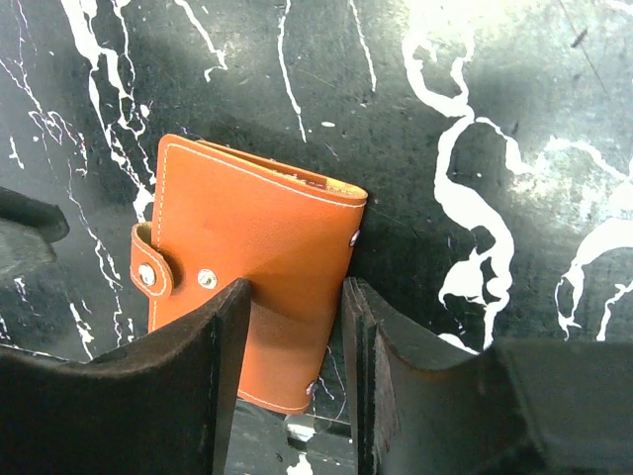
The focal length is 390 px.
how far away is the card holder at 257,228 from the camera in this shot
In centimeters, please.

It's 13.6 centimeters away.

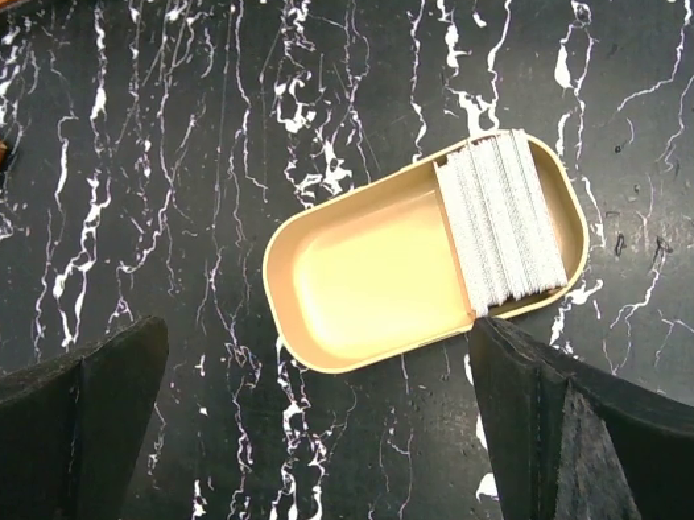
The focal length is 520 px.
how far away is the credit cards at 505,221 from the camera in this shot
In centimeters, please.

It's 26.8 centimeters away.

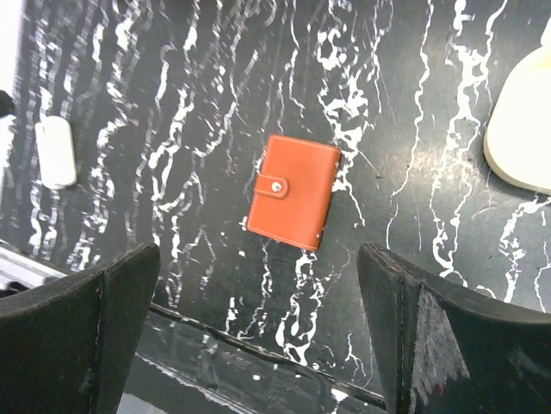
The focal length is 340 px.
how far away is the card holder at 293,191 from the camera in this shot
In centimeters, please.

It's 34.1 centimeters away.

